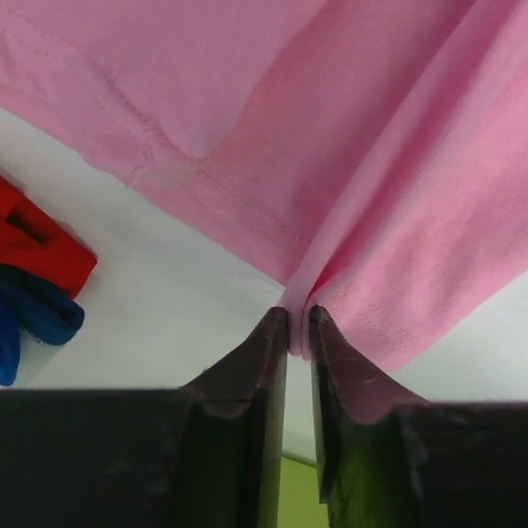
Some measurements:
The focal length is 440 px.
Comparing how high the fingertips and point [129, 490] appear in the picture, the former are higher.
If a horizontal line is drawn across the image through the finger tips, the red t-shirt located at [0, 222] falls above it.
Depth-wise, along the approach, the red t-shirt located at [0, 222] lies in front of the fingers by 29 mm.
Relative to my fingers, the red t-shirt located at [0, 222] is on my left.
